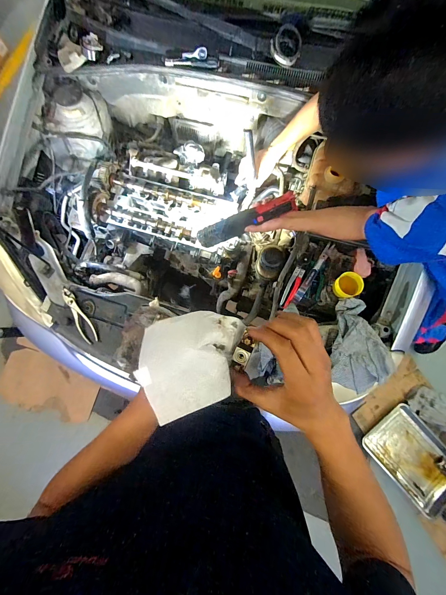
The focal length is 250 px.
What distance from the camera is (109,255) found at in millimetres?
1059

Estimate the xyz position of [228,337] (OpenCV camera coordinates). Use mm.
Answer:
(7, 47, 299)

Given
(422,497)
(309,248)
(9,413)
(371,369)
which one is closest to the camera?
(371,369)

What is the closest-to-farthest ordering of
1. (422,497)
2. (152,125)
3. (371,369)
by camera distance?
1. (371,369)
2. (152,125)
3. (422,497)

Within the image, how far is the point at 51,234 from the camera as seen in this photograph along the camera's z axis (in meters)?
0.989

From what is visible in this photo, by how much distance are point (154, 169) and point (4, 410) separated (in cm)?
171.6

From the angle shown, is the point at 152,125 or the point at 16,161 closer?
the point at 16,161

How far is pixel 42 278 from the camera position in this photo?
0.822 m

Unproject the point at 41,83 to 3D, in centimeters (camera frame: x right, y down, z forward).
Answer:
(-62.5, -73.5, 86.8)

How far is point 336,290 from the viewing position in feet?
2.426

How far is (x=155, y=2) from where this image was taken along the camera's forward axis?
0.783 m

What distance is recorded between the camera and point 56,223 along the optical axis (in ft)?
3.354

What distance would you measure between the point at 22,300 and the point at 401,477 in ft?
6.267

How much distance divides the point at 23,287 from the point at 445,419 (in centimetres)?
202.3

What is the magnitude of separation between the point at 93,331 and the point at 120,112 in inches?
34.55

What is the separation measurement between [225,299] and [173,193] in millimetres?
435

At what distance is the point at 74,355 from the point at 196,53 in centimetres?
104.9

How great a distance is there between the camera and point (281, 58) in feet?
2.392

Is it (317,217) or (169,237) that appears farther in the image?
(169,237)

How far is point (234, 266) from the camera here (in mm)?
1010

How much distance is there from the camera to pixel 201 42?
0.763 m

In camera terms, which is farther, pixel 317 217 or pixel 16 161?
pixel 16 161

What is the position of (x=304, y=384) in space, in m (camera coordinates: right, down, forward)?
(0.085, 0.090, 0.262)
